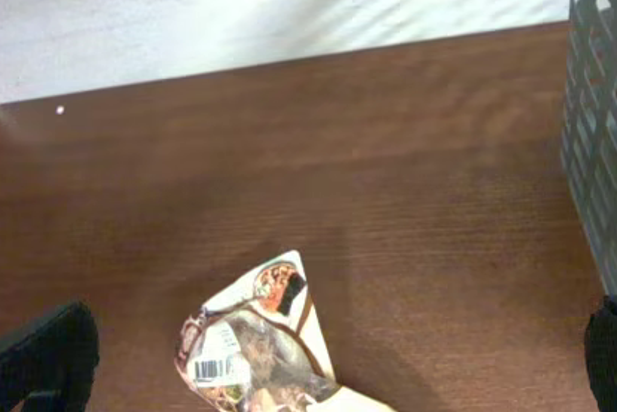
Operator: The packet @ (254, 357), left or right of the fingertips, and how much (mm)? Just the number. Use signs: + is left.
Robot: 65
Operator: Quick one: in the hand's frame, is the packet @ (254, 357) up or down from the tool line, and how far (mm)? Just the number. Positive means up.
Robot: -188
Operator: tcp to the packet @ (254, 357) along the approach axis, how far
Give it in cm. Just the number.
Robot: 15.8
